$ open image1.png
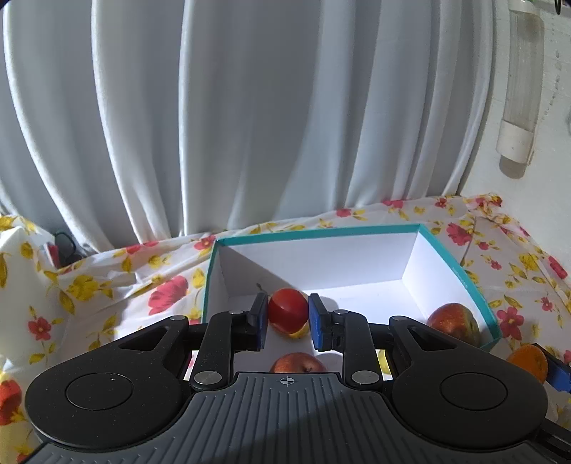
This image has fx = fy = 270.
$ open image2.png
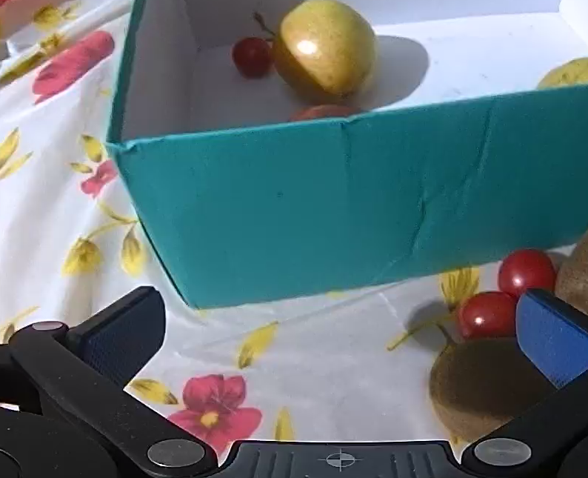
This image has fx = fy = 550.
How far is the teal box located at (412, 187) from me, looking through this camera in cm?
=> 19.5
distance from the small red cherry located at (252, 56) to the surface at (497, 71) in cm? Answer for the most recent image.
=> 15.9
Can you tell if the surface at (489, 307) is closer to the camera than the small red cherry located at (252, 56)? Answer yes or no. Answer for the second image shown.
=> yes
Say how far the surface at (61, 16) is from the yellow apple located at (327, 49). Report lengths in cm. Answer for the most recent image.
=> 27.0
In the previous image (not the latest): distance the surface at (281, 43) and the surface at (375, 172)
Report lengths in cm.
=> 32.7
